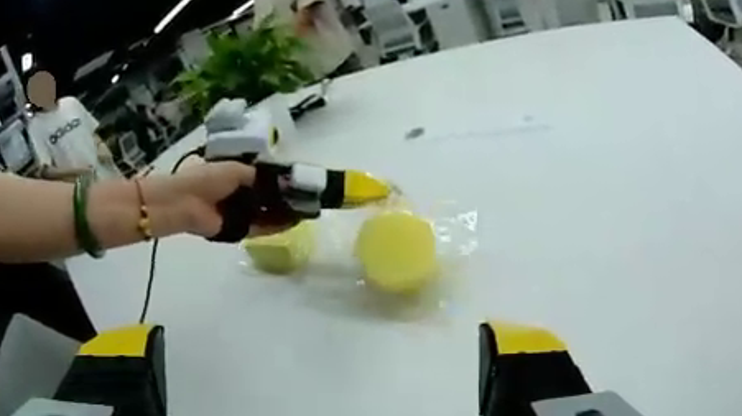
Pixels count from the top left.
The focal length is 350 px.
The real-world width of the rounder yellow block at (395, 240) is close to 7.5 centimeters.
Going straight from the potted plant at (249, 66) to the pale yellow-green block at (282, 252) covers 56.3 centimeters.
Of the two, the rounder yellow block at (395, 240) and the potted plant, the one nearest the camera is the rounder yellow block.
